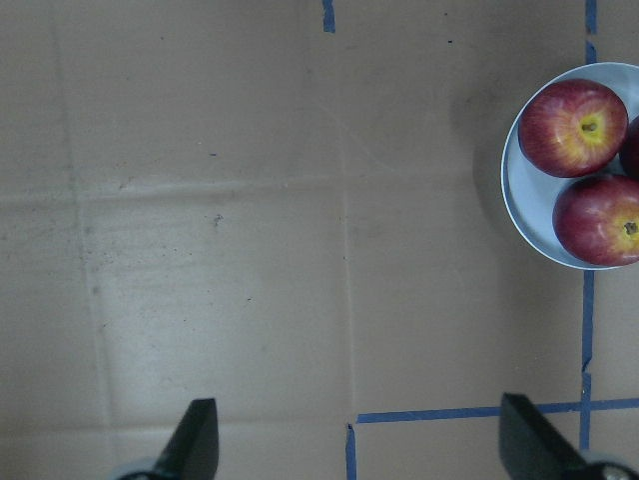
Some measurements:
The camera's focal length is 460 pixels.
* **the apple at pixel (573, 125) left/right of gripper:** right
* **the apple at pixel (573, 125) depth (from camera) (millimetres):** 355
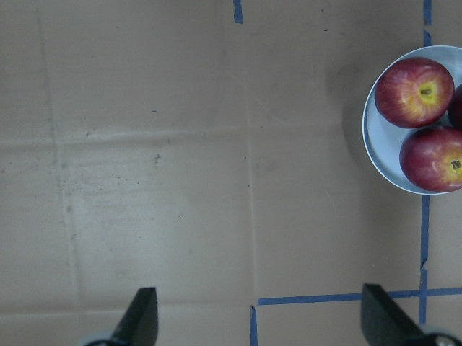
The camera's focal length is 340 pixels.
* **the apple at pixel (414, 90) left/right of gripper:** right
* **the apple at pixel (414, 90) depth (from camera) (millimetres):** 355
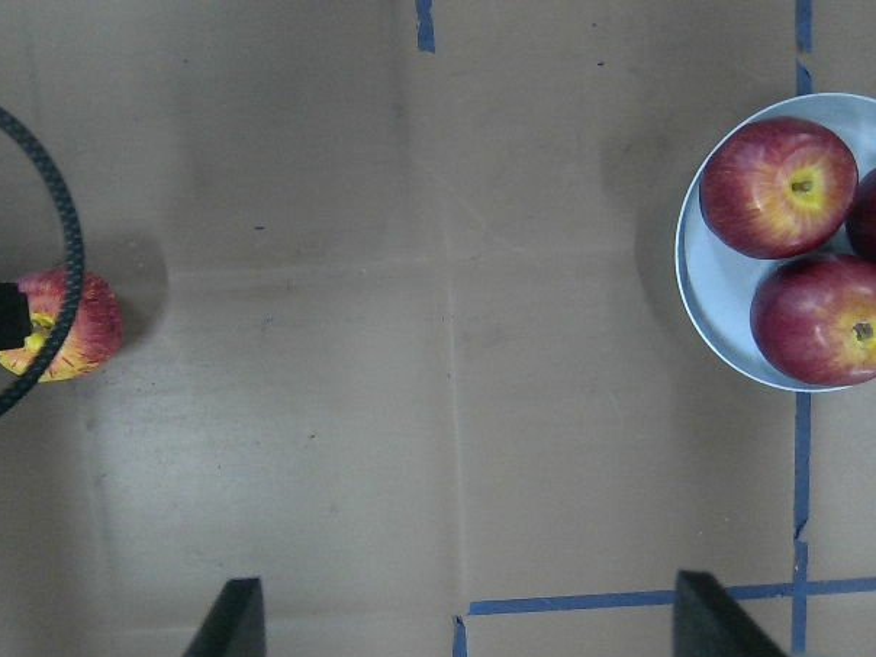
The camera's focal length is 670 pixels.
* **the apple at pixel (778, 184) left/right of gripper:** right
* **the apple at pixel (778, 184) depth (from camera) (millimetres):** 358
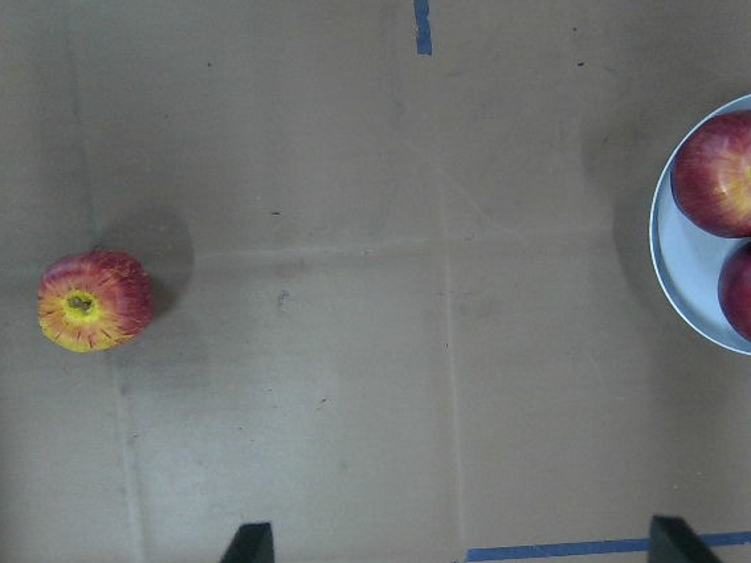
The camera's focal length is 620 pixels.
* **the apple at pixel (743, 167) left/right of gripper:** right
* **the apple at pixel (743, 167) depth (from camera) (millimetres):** 364
